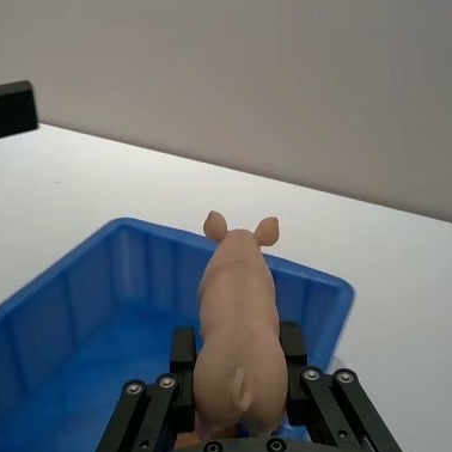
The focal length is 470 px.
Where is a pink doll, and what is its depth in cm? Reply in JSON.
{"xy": [236, 293], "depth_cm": 15.6}
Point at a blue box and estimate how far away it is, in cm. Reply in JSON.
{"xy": [23, 329], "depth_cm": 27.5}
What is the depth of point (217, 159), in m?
0.613
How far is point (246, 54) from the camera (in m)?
0.534
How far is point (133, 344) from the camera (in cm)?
33.6
